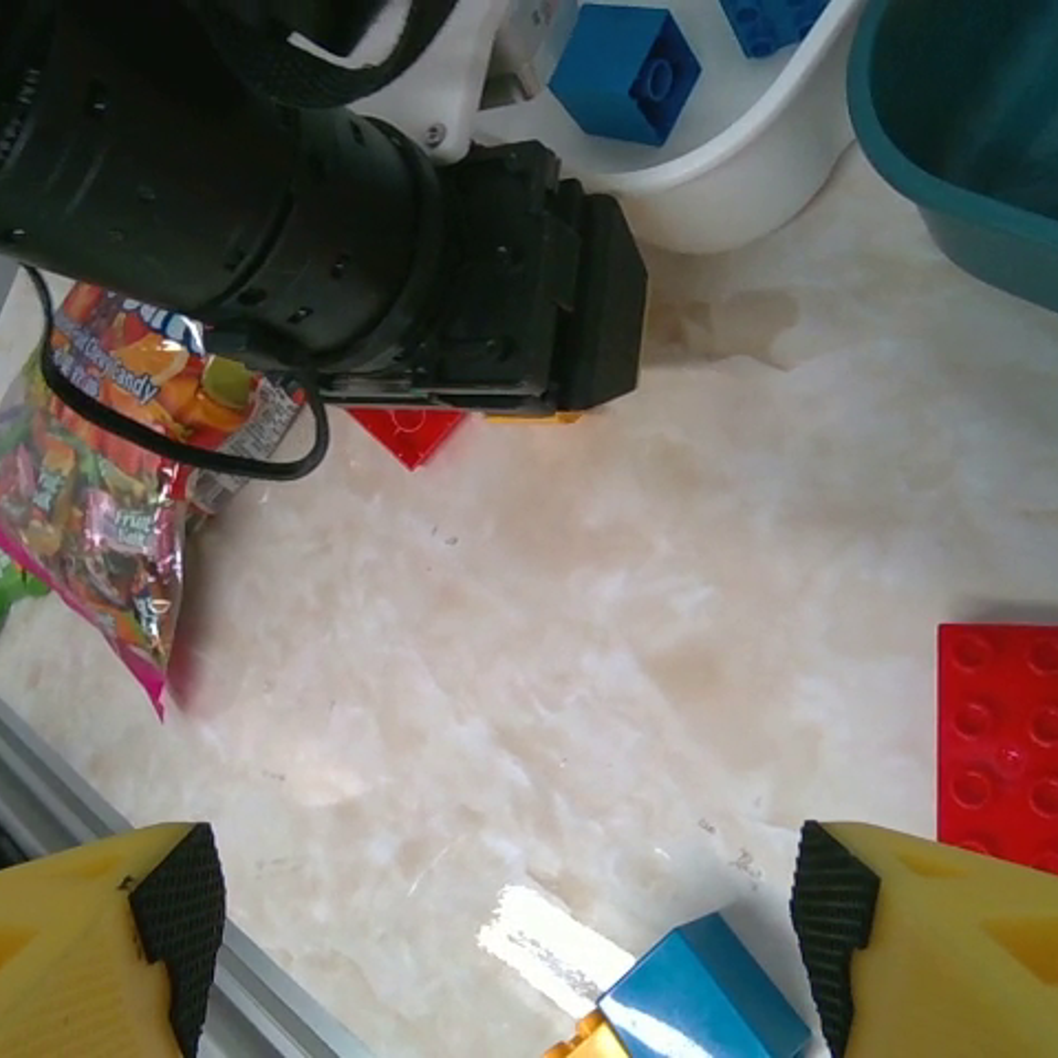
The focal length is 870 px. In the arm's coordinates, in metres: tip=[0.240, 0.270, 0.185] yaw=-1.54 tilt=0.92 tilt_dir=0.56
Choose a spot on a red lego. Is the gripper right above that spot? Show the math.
Red lego: at (1012, 719)
Spot straight below the gripper: (860, 829)
Error right in the image ~ 0.042 m
Error up in the image ~ 0.026 m
Image right, in the arm's axes = (cos(yaw), sin(yaw)) = (cos(-1.54), sin(-1.54)) = (0.031, -1.000)
Image up, in the arm's axes = (-sin(yaw), cos(yaw)) = (1.000, 0.031)
Move = error right * image right + error up * image up = 0.042 * (0.031, -1.000) + 0.026 * (1.000, 0.031) = (0.027, -0.041) m
Goal = tip + move = (0.240, 0.270) + (0.027, -0.041) = (0.267, 0.229) m
Distance to move = sqrt(0.027**2 + (-0.041)**2) = 0.049 m
Lined up (within 0.02 m)? 0.049 >= 0.02, so no
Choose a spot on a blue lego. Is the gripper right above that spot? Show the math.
Blue lego: at (708, 1001)
Spot straight below the gripper: (860, 829)
Error right in the image ~ -0.034 m
Error up in the image ~ -0.040 m
Image right, in the arm's axes = (cos(yaw), sin(yaw)) = (cos(-1.54), sin(-1.54)) = (0.031, -1.000)
Image up, in the arm's axes = (-sin(yaw), cos(yaw)) = (1.000, 0.031)
Move = error right * image right + error up * image up = -0.034 * (0.031, -1.000) + (-0.040) * (1.000, 0.031) = (-0.041, 0.033) m
Goal = tip + move = (0.240, 0.270) + (-0.041, 0.033) = (0.199, 0.303) m
Distance to move = sqrt((-0.041)**2 + 0.033**2) = 0.053 m
Lined up (within 0.02 m)? 0.053 >= 0.02, so no
